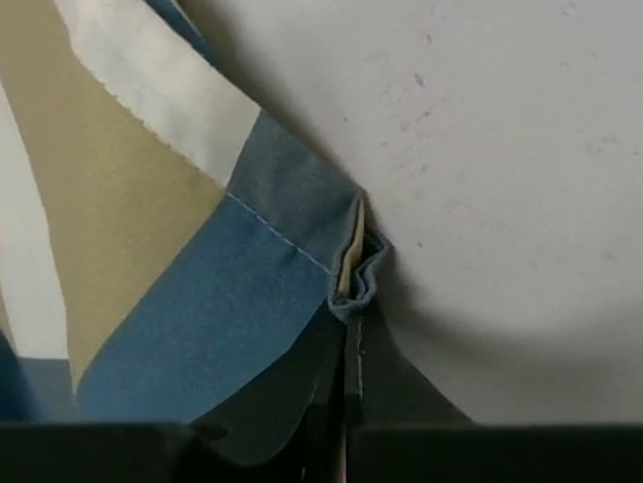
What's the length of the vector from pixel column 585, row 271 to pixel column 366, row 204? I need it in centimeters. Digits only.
4.8
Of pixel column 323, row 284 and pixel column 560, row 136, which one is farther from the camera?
pixel column 323, row 284
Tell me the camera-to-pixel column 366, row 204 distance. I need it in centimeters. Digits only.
13.8
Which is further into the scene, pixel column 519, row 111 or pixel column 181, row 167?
pixel column 181, row 167
